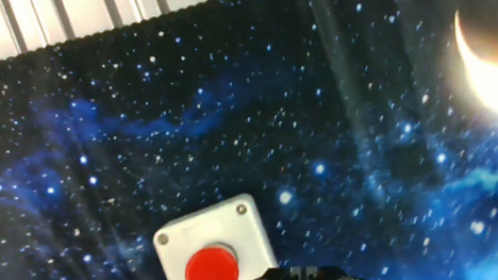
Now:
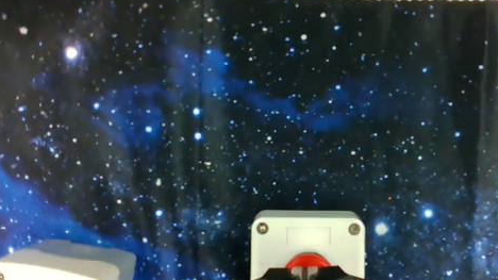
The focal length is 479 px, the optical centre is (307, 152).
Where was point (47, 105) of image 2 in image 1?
out of view
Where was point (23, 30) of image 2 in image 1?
out of view
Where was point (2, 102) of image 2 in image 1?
out of view
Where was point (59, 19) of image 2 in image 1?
out of view
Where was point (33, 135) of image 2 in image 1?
out of view
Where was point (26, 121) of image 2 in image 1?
out of view
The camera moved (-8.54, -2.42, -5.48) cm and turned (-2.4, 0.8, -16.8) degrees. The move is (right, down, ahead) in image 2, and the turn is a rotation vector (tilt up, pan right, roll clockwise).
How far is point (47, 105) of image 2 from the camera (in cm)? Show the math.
In image 1: out of view, so can't triangulate
Depth ≈ 43.9 cm
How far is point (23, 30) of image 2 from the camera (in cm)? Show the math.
In image 1: out of view, so can't triangulate
Depth ≈ 43.0 cm
